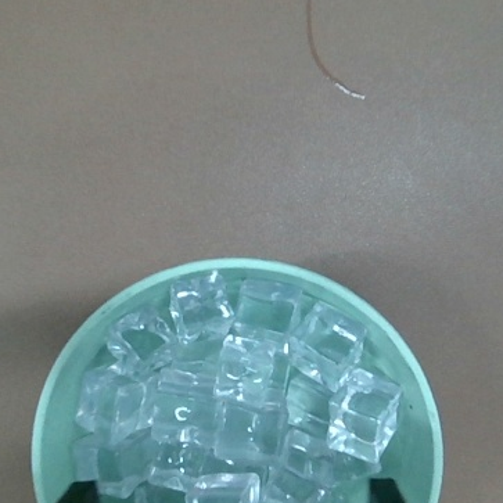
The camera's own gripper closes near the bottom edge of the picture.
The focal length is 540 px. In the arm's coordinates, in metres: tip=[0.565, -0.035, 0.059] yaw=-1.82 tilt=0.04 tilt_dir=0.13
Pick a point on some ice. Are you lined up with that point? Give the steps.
Ice: at (239, 431)
Spot straight below the gripper: (239, 462)
Offset right in the picture ≈ 0.000 m
Offset up in the picture ≈ 0.011 m
Picture right, in the arm's axes = (cos(yaw), sin(yaw)) = (cos(-1.82), sin(-1.82)) = (-0.247, -0.969)
Picture up, in the arm's axes = (-sin(yaw), cos(yaw)) = (0.969, -0.247)
Move = offset right × picture right + offset up × picture up = 0.000 × (-0.247, -0.969) + 0.011 × (0.969, -0.247) = (0.011, -0.003) m
New position = tip + move = (0.565, -0.035) + (0.011, -0.003) = (0.576, -0.038) m
Distance to move = √(0.011² + (-0.003)²) = 0.011 m
Lined up (within 0.02 m)? 0.011 < 0.02, so yes
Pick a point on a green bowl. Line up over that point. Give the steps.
Green bowl: at (60, 412)
Spot straight below the gripper: (239, 462)
Offset right in the picture ≈ -0.059 m
Offset up in the picture ≈ 0.022 m
Picture right, in the arm's axes = (cos(yaw), sin(yaw)) = (cos(-1.82), sin(-1.82)) = (-0.247, -0.969)
Picture up, in the arm's axes = (-sin(yaw), cos(yaw)) = (0.969, -0.247)
Move = offset right × picture right + offset up × picture up = -0.059 × (-0.247, -0.969) + 0.022 × (0.969, -0.247) = (0.036, 0.052) m
New position = tip + move = (0.565, -0.035) + (0.036, 0.052) = (0.601, 0.017) m
Distance to move = √(0.036² + 0.052²) = 0.063 m
Lined up before the move (within 0.02 m)? 0.063 ≥ 0.02, so no
